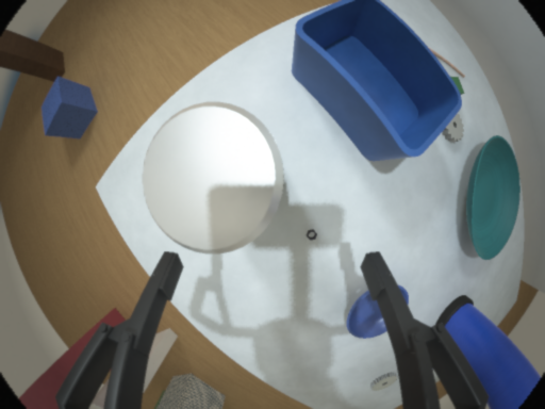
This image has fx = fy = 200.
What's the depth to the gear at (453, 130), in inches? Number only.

6.3

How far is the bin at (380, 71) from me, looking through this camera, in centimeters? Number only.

16.4

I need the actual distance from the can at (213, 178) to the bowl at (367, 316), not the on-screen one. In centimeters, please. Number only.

25.0

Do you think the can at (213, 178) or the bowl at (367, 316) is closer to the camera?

can

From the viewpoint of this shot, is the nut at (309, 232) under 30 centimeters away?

yes

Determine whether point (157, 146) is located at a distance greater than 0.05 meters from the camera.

yes

